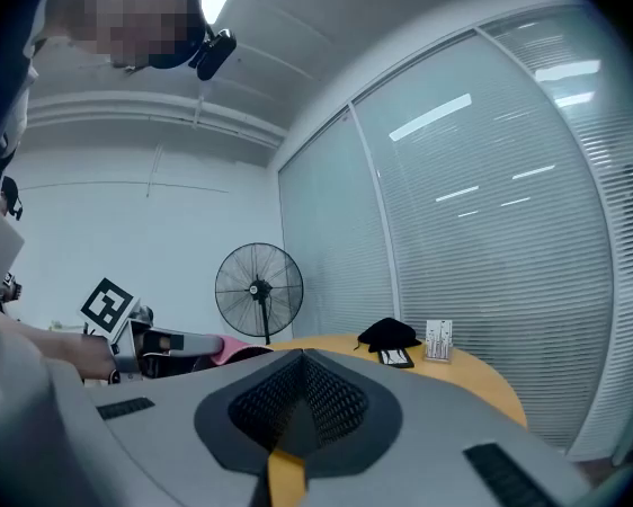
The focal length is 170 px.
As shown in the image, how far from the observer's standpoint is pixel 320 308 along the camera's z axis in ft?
4.187

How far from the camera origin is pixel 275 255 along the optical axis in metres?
1.401

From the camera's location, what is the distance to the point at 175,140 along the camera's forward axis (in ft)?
4.373

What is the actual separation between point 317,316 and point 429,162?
1246 millimetres

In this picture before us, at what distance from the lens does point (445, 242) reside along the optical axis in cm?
68.3

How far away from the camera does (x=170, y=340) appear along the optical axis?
0.484 ft

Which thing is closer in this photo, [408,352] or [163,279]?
[408,352]

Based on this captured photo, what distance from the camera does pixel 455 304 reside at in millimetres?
628

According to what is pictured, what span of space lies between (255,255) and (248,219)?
56.6cm

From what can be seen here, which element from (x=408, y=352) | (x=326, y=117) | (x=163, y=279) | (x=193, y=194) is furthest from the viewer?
(x=193, y=194)

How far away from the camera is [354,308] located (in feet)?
3.427

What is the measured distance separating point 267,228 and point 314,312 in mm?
1054

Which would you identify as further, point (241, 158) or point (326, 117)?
point (241, 158)

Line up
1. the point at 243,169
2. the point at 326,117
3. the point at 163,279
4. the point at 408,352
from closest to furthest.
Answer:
the point at 408,352 → the point at 163,279 → the point at 326,117 → the point at 243,169

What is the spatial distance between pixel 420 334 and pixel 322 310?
71.2 cm

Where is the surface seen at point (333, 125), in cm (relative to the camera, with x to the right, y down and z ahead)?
(14.6, -103.0, 121.0)

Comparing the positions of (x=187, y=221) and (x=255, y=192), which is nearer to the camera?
(x=187, y=221)

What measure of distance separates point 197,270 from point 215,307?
1.163 feet

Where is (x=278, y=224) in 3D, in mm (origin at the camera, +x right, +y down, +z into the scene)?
(-387, -299, 1725)

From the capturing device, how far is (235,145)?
1.803 metres

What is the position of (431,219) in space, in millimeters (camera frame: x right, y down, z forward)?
(550, -171, 730)

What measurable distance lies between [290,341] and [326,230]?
0.801 m

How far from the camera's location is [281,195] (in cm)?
175.0
